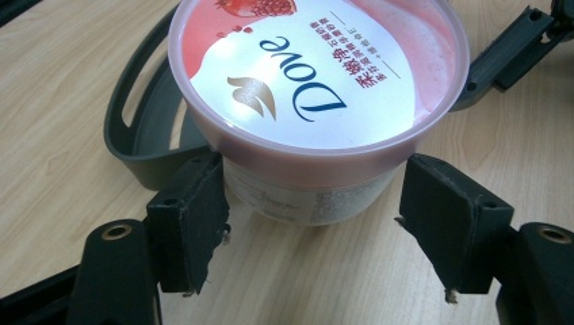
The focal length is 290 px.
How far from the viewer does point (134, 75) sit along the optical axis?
0.222 meters

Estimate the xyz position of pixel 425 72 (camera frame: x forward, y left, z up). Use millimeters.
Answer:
(80, -38, 25)

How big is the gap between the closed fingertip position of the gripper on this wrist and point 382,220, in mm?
96

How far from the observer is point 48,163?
221 millimetres

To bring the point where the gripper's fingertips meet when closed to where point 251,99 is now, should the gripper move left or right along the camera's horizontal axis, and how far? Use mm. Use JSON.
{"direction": "left", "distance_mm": 19}

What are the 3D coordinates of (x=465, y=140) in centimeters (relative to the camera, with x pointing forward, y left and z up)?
(21.8, -13.3, 1.7)

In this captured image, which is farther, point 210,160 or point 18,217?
point 18,217

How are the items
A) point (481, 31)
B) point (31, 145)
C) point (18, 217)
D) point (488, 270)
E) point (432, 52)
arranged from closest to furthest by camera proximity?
point (488, 270), point (432, 52), point (18, 217), point (31, 145), point (481, 31)

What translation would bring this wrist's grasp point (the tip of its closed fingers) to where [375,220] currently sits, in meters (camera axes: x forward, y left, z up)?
(0.076, -0.047, -0.029)

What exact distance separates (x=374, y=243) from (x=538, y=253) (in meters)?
0.132

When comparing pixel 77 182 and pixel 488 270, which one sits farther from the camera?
pixel 77 182

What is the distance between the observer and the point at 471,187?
6.6cm

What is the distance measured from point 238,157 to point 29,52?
1.113 feet

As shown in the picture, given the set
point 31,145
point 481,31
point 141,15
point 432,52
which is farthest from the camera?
point 141,15

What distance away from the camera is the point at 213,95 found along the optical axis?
0.256 feet

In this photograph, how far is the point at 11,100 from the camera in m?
0.257

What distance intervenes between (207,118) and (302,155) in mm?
26

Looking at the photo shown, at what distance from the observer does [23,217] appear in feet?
0.654

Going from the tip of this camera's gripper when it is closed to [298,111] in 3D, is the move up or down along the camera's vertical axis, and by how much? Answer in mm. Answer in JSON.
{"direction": "up", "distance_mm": 20}

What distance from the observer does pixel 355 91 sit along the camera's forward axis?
0.077 metres

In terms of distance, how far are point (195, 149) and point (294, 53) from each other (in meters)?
0.109

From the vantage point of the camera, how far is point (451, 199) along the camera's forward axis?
0.066 m

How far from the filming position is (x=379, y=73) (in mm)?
80

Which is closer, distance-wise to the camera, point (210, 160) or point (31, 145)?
point (210, 160)

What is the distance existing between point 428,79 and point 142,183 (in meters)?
0.183

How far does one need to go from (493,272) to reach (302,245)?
0.128 meters

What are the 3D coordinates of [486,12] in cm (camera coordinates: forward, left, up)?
(29.6, -20.3, 15.3)
